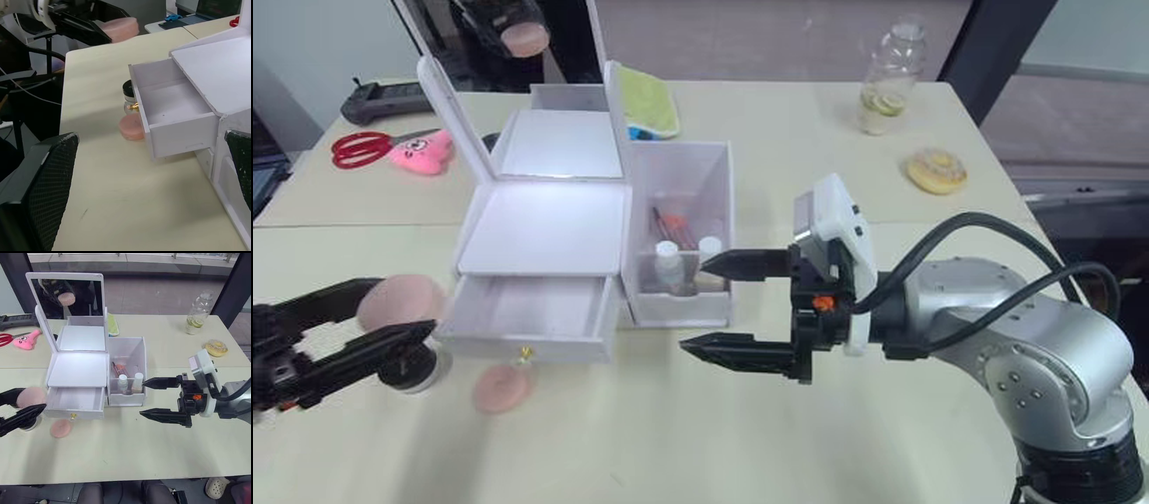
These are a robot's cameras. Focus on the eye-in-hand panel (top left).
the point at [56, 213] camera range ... 0.075 metres.
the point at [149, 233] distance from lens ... 0.252 metres.
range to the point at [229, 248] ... 0.225 metres.
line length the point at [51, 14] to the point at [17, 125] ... 0.954 metres.
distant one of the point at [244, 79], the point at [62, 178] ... The point at [244, 79].
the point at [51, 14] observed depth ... 0.273 metres.
